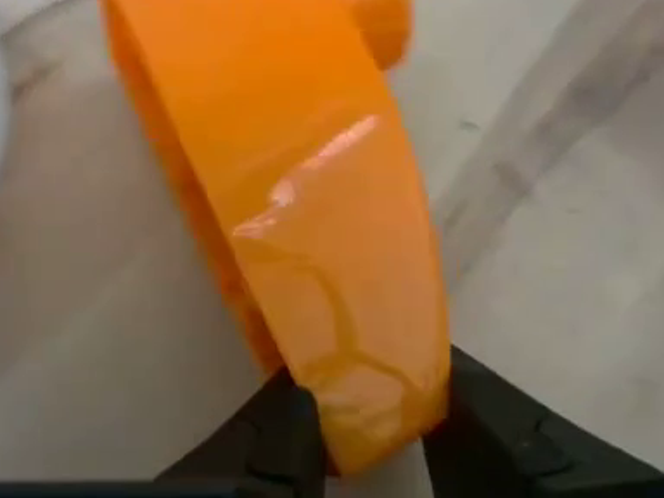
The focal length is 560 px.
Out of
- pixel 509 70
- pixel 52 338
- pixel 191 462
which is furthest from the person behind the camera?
pixel 509 70

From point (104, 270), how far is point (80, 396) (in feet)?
0.080

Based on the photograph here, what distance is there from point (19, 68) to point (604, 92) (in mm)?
131

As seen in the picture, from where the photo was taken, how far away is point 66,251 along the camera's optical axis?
0.110 m

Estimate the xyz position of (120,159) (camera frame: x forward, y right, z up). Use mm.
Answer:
(116, -44, 18)

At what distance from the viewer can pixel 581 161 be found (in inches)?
5.03

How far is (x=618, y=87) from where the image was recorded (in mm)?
134

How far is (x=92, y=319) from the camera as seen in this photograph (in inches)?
4.23

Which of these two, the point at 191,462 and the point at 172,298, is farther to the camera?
the point at 172,298

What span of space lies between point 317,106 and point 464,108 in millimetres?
59

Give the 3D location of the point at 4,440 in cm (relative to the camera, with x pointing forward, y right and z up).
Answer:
(10.0, -6.0, -3.5)

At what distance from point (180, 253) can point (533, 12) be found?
10.1 centimetres

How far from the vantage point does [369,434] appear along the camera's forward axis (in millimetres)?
81

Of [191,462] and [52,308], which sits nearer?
[191,462]

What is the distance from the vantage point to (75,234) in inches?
4.38

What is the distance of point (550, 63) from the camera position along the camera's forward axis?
0.133 metres

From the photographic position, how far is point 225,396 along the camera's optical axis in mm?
107

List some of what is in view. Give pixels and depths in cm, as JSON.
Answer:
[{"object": "block", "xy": [282, 191], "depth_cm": 7.8}]
